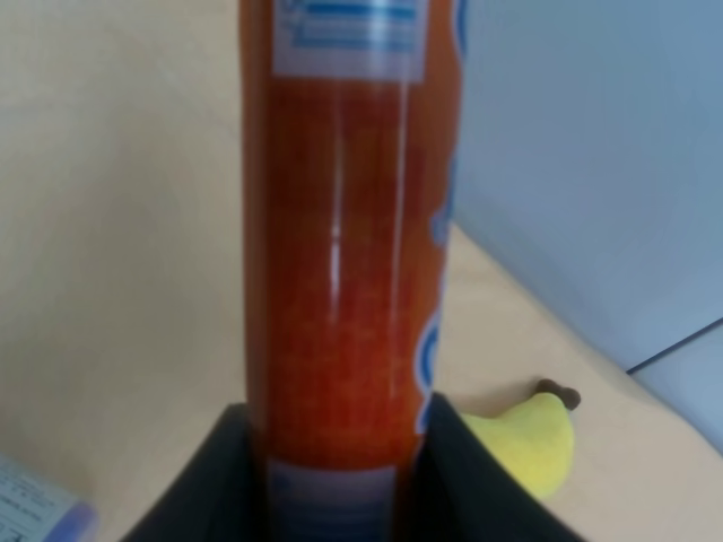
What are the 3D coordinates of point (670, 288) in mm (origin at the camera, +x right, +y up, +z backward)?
(171, -1, -394)

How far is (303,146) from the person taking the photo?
0.077 m

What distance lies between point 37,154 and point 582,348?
1.115 feet

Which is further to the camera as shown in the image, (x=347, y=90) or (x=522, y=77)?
(x=522, y=77)

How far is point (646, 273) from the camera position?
0.399 m

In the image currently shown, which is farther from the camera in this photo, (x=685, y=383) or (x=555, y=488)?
(x=685, y=383)

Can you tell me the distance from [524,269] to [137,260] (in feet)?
0.794

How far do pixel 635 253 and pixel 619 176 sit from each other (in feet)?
0.158

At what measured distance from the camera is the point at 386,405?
0.296ft

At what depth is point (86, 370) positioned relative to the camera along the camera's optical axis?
32.9cm

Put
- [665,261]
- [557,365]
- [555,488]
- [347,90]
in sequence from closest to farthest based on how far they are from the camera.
[347,90] → [555,488] → [665,261] → [557,365]

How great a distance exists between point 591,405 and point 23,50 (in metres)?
0.399

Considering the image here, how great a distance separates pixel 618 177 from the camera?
1.235ft

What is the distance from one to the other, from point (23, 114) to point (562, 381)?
0.347 meters

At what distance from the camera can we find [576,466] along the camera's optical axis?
39.2cm

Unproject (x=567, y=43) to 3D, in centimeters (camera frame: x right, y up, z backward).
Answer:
(10.1, 12.3, -35.3)

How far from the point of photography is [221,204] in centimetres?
40.3

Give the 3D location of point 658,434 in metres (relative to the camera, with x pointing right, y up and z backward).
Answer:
(0.176, -0.090, -0.424)

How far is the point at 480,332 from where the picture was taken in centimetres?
41.8

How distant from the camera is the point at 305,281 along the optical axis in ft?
0.272

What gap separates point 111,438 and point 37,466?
3.1cm

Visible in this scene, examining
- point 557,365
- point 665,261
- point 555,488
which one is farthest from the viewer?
point 557,365

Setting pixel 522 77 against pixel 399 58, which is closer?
pixel 399 58
